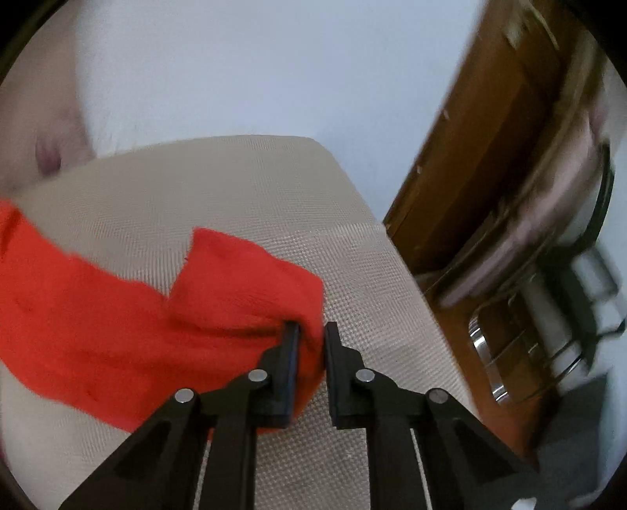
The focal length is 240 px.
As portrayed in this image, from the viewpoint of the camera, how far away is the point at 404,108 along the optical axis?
284 mm

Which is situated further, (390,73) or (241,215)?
(390,73)

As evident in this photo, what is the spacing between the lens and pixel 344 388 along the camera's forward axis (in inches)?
2.96

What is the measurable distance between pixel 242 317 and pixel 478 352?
3.311 ft

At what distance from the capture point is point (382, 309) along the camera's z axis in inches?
5.96

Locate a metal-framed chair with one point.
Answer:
(549, 314)

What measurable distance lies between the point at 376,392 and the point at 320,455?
2.38 inches

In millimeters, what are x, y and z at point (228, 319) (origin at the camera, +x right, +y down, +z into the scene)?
(-43, 29, 117)

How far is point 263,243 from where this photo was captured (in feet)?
0.550

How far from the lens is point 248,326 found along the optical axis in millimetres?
118

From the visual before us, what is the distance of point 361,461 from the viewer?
0.091 m

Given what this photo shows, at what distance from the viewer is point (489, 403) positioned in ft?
2.059

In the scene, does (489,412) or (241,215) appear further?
(489,412)

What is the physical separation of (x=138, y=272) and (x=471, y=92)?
510 mm

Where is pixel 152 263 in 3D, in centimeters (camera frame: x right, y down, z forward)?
(-11.0, -0.1, 13.9)

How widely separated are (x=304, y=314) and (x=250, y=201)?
0.118 meters

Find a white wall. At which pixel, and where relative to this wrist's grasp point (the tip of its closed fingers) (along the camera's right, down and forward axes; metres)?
[255,71], offset (-0.066, -0.257, 0.073)

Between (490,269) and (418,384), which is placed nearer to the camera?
(418,384)

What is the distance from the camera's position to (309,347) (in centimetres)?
11.0
